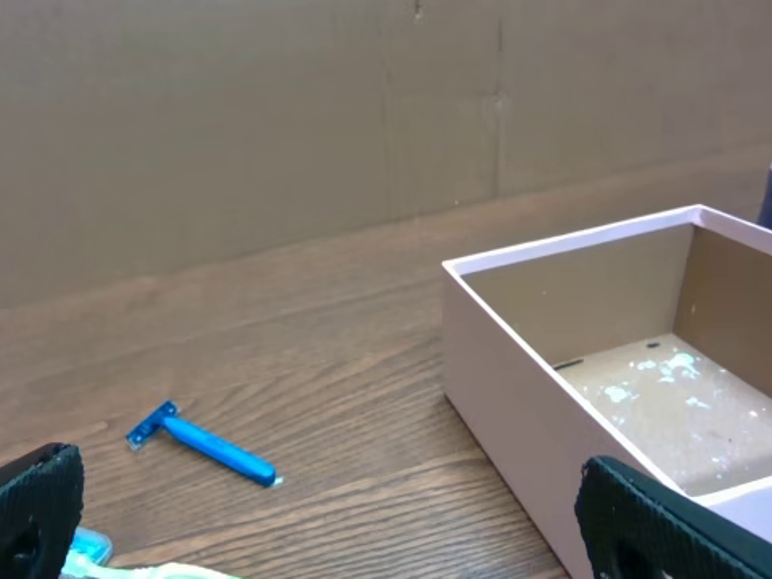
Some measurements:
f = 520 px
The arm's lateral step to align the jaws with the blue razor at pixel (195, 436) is 8.6 centimetres to the left.
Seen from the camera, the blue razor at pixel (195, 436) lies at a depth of 33.8 centimetres.
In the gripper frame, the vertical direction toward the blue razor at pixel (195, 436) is down.
